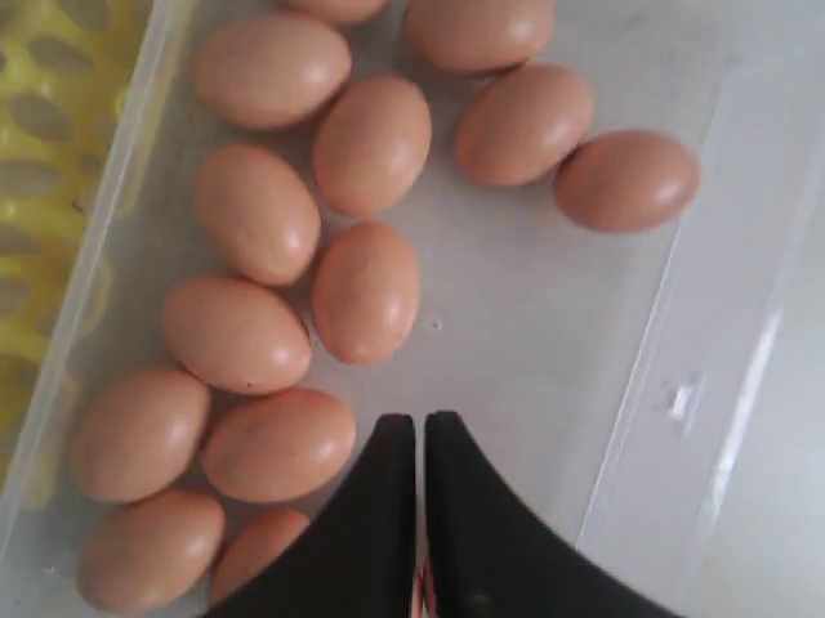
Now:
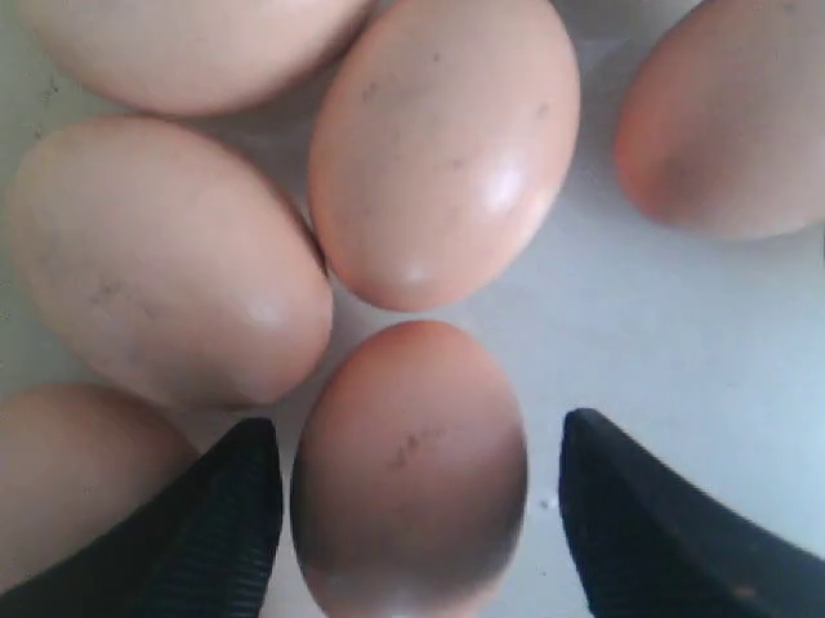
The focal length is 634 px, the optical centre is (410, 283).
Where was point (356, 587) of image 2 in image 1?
[340, 320]
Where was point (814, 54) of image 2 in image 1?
[523, 101]
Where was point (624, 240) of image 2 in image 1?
[472, 194]
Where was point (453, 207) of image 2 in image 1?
[380, 159]
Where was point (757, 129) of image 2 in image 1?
[503, 131]
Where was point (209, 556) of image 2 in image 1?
on the gripper
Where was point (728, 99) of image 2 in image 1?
[493, 119]
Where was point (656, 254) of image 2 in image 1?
[488, 202]
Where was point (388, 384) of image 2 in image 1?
[353, 240]
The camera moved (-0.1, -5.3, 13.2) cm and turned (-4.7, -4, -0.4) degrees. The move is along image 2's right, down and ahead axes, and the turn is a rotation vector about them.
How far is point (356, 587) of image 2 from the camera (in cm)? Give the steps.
In image 1: (340, 320)
Lens distortion: small
With the camera's turn undone = (340, 320) rotated by (4.7, 4, 0.4) degrees = (385, 268)
Parallax in y = 268 - 587 = -319 px
Pixels from centre = 268 - 283 = -15 px
Depth = (focal length × move down - pixels from centre × move ahead) / parallax = (634 × (-5.3) - (-15) × 13.2) / (-319) = (-3360.2 - (-198)) / (-319) = -3162.2 / (-319) = 9.9 cm
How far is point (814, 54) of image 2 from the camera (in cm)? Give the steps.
In image 1: (523, 101)
Lens distortion: small
With the camera's turn undone = (523, 101) rotated by (4.7, 4, 0.4) degrees = (575, 41)
Parallax in x = 575 - 814 = -239 px
Pixels from centre = 575 - 410 = 165 px
Depth = (focal length × move right - pixels from centre × move ahead) / parallax = (634 × (-0.1) - 165 × 13.2) / (-239) = (-63.4 - 2178) / (-239) = -2241.4 / (-239) = 9.4 cm
